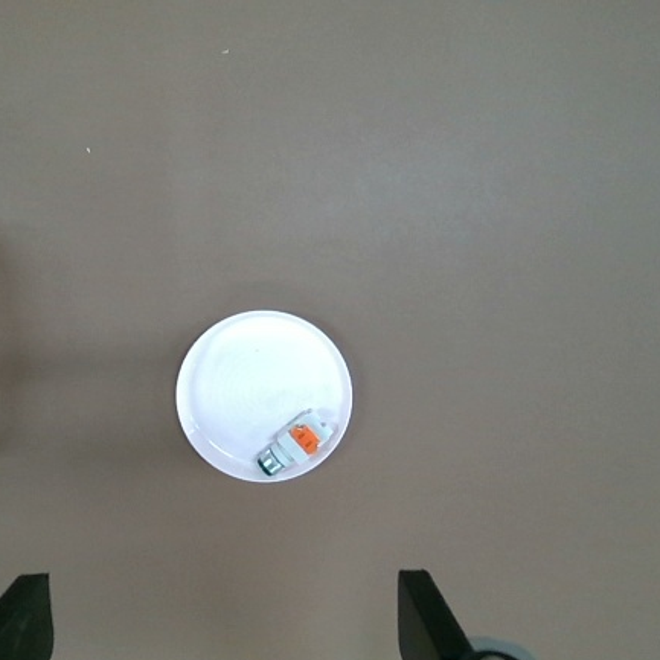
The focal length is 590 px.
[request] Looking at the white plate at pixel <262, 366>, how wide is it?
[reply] The white plate at pixel <262, 366>: about 18.3cm.
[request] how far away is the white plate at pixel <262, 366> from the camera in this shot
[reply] The white plate at pixel <262, 366> sits about 62.3cm away.
